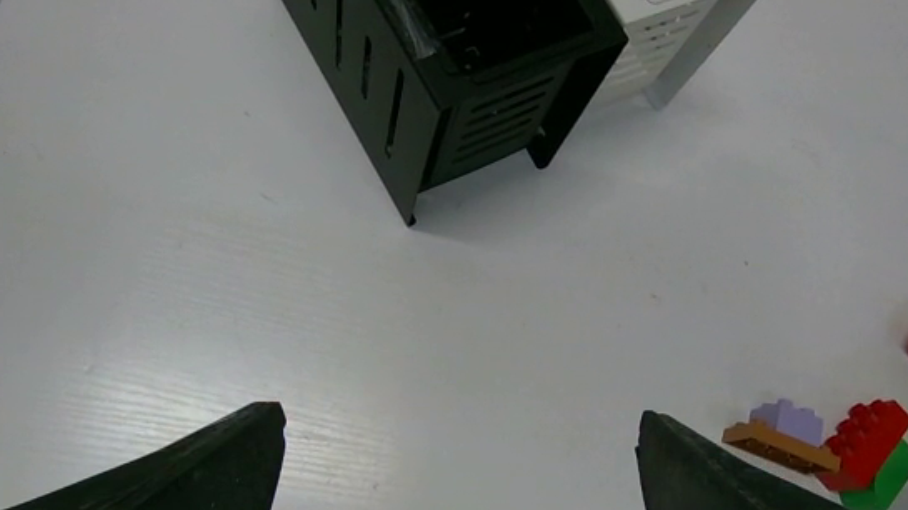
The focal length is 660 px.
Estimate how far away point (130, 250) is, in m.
0.365
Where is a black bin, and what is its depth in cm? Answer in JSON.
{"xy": [422, 80], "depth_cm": 28.4}
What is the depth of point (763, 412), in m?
0.416
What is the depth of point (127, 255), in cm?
36.4
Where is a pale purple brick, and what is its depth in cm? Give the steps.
Position in the image: (788, 419)
Edges: (761, 406), (822, 432)
Apparent size = √((822 − 761)² + (432 − 406)²) = 66 px
Actual size ≈ 3.9 cm
Distance = focal length × actual size / apparent size = 660 × 3.9 / 66 = 39.0 cm
